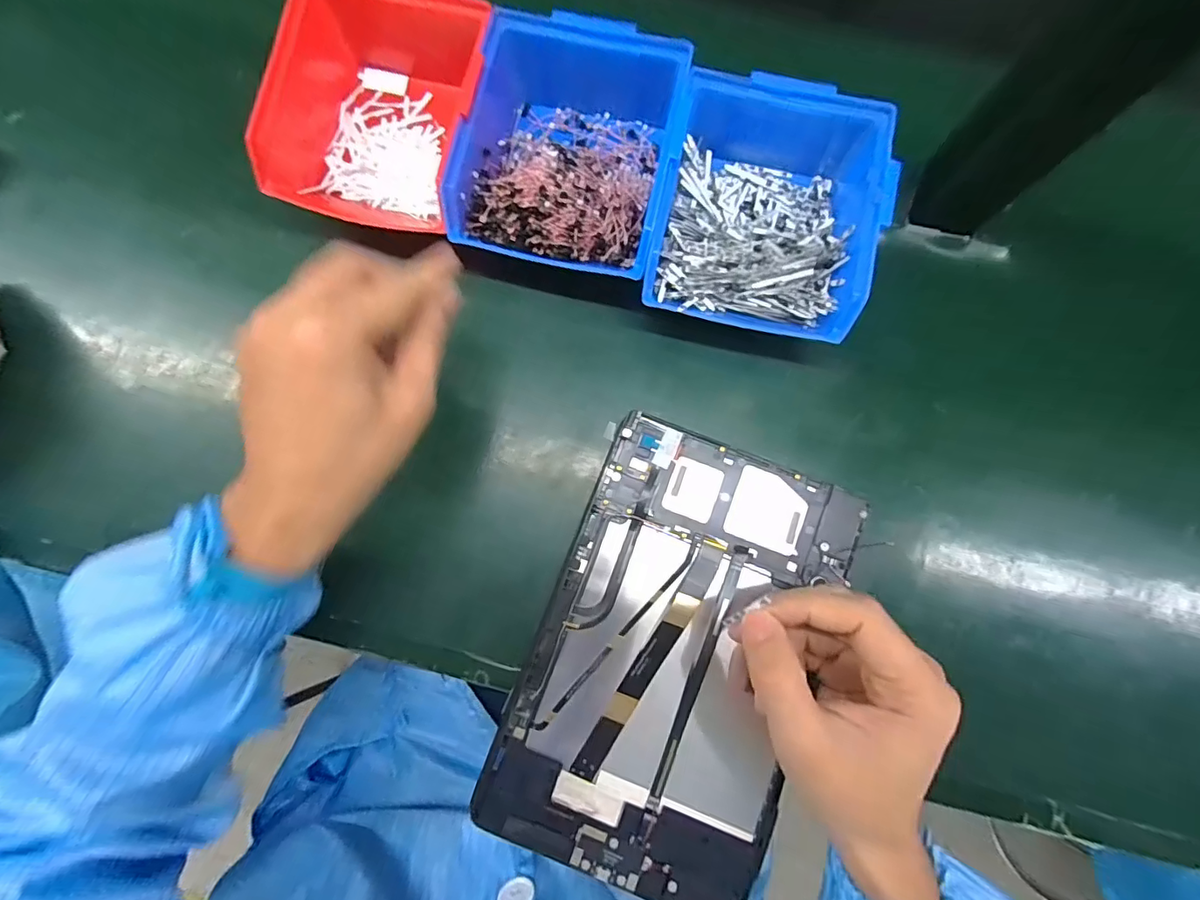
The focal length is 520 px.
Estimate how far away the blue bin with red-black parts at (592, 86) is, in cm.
31.7
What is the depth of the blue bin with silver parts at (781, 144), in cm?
32.3
